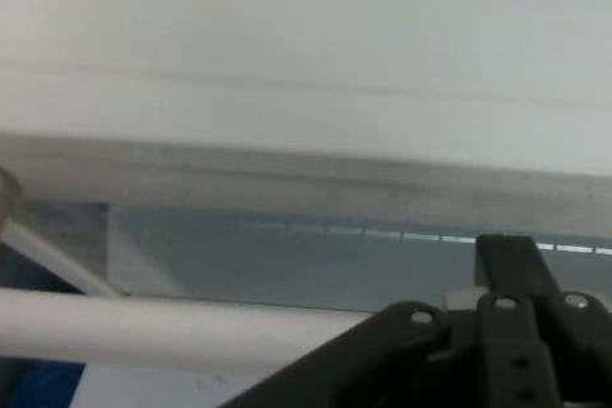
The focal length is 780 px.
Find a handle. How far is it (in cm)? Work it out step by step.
Pixel: (160, 327)
Endpoints: (163, 365), (167, 299)
Size in pixels = sqrt((167 - 163)**2 + (365 - 299)**2) = 66 px
Actual size ~ 1.8 cm
Depth = focal length * actual size / size in pixels = 780 * 1.8 / 66 = 21.3 cm
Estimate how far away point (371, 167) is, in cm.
22.7
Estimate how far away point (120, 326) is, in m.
0.217
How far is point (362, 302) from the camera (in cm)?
49.1
